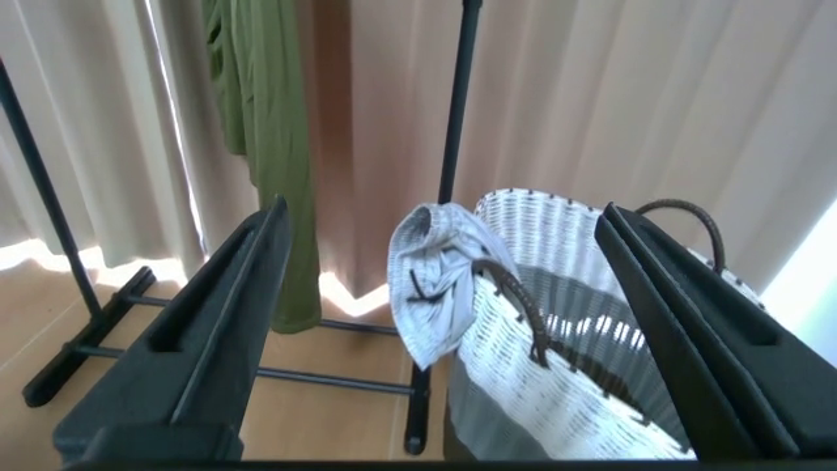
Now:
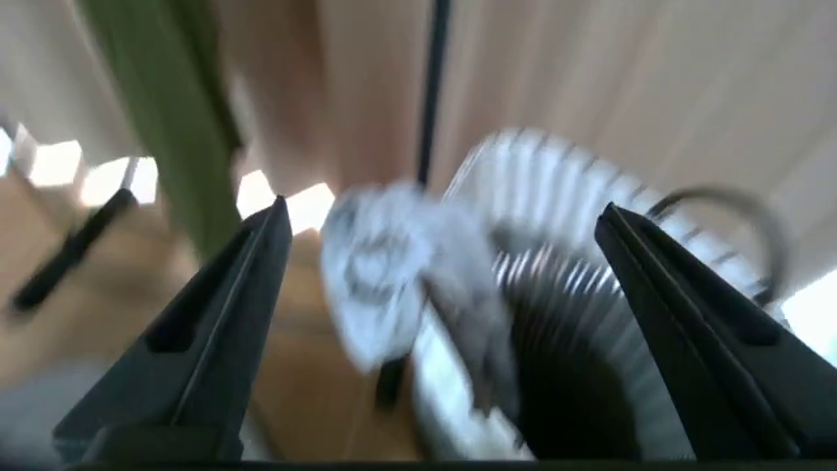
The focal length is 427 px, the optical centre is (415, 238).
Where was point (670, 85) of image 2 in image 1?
[614, 148]
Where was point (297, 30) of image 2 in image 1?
[334, 122]
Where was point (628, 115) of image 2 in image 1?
[588, 174]
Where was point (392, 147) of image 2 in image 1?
[405, 213]
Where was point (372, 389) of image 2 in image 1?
[407, 424]
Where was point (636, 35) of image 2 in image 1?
[584, 113]
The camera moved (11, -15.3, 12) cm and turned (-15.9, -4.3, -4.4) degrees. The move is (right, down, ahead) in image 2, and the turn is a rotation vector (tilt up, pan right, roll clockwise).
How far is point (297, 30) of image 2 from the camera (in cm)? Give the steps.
In image 1: (334, 122)
Lens distortion: small
With the camera's turn undone = (334, 122) rotated by (15.9, 4.3, 4.4) degrees = (374, -23)
Parallax in x = 374 - 297 = 77 px
Pixels from centre = 374 - 415 = -41 px
Depth = (focal length * move right - pixels from centre * move ahead) / parallax = (427 * 11 - (-41) * 12) / 77 = (4697 - (-492)) / 77 = 5189 / 77 = 67.4 cm
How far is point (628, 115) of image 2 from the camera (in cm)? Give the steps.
In image 1: (588, 174)
Lens distortion: small
With the camera's turn undone = (588, 174) rotated by (15.9, 4.3, 4.4) degrees = (653, 56)
Parallax in y = 56 - 115 = -59 px
Pixels from centre = 56 - 238 = -182 px
Depth = (focal length * move down - pixels from centre * move ahead) / parallax = (427 * (-15.3) - (-182) * 12) / (-59) = (-6533.1 - (-2184)) / (-59) = -4349.1 / (-59) = 73.7 cm
